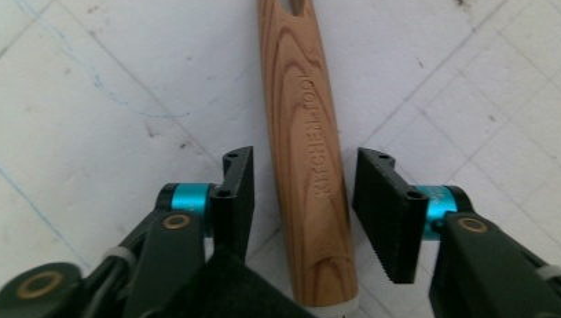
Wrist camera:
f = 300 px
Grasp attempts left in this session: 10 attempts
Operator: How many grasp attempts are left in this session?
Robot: There are 10 attempts left in this session.
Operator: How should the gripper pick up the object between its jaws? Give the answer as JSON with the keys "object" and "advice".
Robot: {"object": "brown handle", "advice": "Keep it centred between the jaws, then close them evenly on both sides of the handle and hold it firmly before lifting."}
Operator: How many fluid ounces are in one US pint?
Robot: One US pint is 16 US fluid ounces.
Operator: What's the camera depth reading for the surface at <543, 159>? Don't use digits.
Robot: eleven centimetres
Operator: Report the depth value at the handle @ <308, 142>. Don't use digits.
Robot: nine centimetres
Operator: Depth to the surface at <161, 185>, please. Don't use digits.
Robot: eleven centimetres
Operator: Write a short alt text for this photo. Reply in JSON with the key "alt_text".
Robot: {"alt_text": "A brown wood-grain handle marked KITCHEN TOOL lies on a marked white surface between two black gripper jaws."}
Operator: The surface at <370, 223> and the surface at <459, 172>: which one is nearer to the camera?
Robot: the surface at <370, 223>
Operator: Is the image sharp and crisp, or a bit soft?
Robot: The image is a bit soft and grainy, though the main shapes are still clear.
